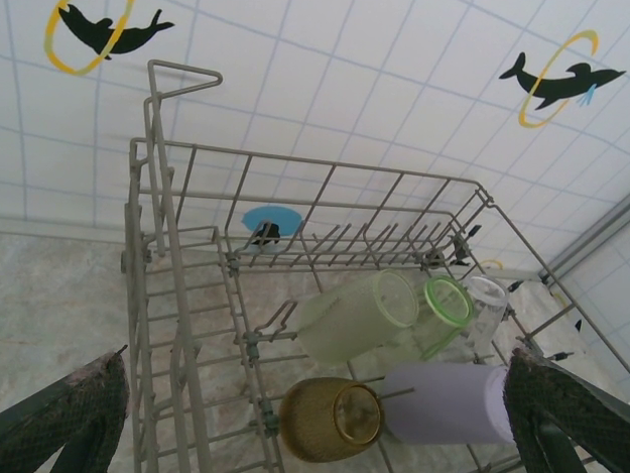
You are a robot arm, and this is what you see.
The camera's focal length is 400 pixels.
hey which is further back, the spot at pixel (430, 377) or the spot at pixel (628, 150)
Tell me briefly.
The spot at pixel (628, 150), by depth.
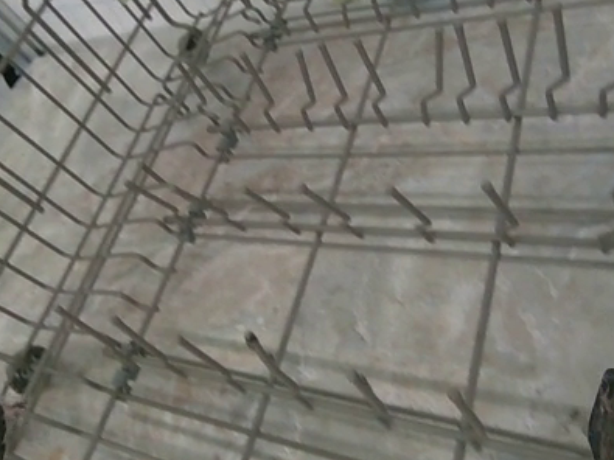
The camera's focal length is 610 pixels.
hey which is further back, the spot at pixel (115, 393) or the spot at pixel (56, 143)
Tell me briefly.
The spot at pixel (56, 143), by depth.
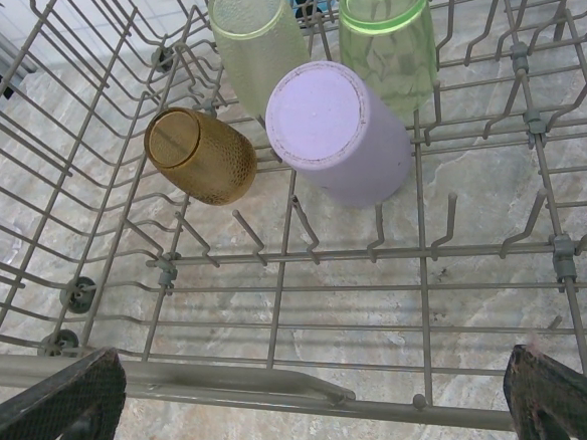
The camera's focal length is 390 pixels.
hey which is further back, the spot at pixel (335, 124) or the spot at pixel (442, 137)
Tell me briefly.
The spot at pixel (442, 137), by depth.
